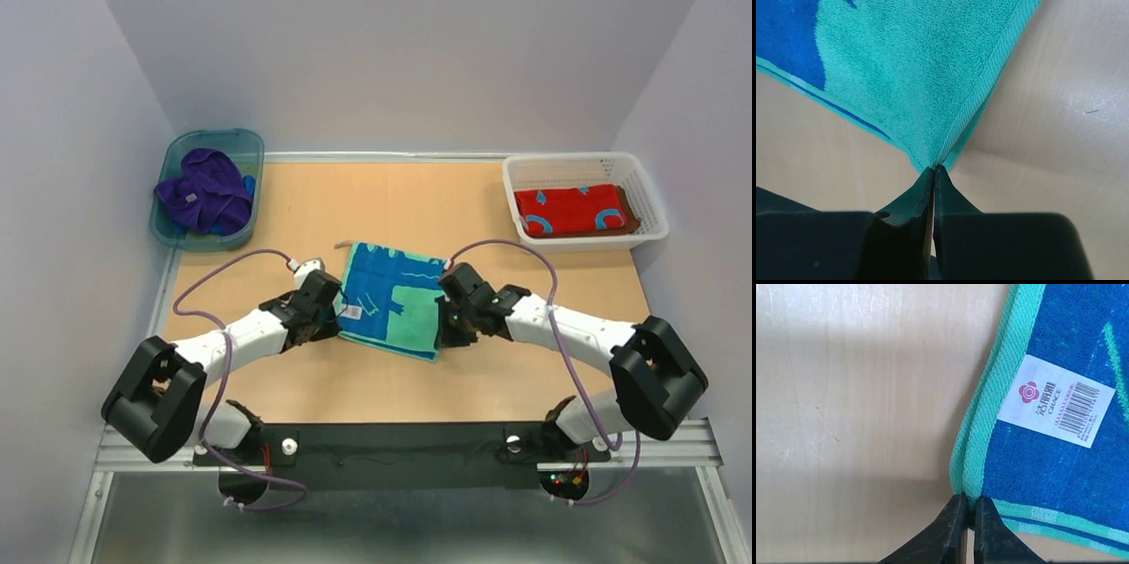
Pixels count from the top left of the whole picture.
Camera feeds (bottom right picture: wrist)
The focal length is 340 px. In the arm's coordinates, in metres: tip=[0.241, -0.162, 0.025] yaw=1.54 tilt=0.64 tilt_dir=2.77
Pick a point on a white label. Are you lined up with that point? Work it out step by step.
White label: at (1055, 401)
Spot straight below the gripper: (967, 494)
Offset right in the picture ≈ 0.041 m
Offset up in the picture ≈ 0.042 m
Picture right, in the arm's axes = (cos(yaw), sin(yaw)) = (cos(1.54), sin(1.54)) = (0.031, 1.000)
Picture up, in the arm's axes = (-sin(yaw), cos(yaw)) = (-1.000, 0.031)
Move = offset right * picture right + offset up * picture up = 0.041 * (0.031, 1.000) + 0.042 * (-1.000, 0.031) = (-0.041, 0.042) m
New position = tip + move = (0.241, -0.162) + (-0.041, 0.042) = (0.200, -0.120) m
Distance to move = sqrt((-0.041)^2 + 0.042^2) = 0.059 m
Lined up (within 0.02 m)? 0.059 >= 0.02, so no
